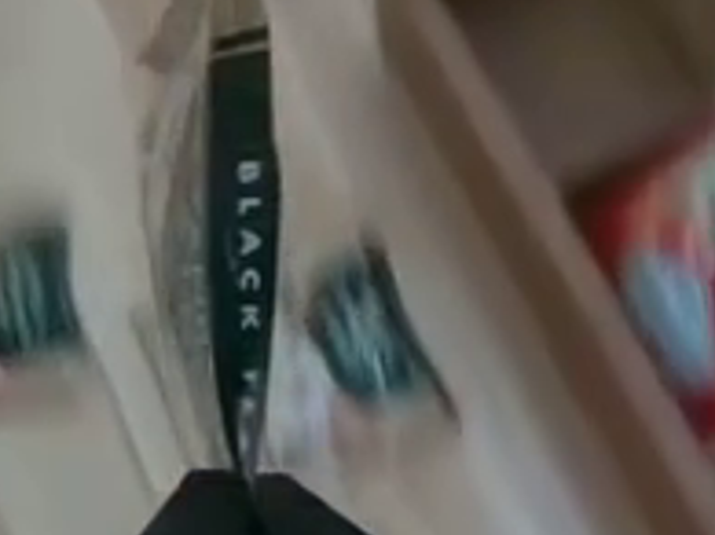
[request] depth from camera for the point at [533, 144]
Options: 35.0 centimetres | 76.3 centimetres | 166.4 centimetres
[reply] 35.0 centimetres
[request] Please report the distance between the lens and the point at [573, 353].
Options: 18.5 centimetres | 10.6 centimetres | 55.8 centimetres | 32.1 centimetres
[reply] 32.1 centimetres
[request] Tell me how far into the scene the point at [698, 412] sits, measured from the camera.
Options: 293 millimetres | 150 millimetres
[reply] 293 millimetres
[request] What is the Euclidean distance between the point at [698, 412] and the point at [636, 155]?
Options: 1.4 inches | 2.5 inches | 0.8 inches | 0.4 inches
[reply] 2.5 inches
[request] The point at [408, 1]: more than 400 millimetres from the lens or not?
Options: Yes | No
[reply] No
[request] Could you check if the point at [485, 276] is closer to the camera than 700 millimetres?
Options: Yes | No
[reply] Yes
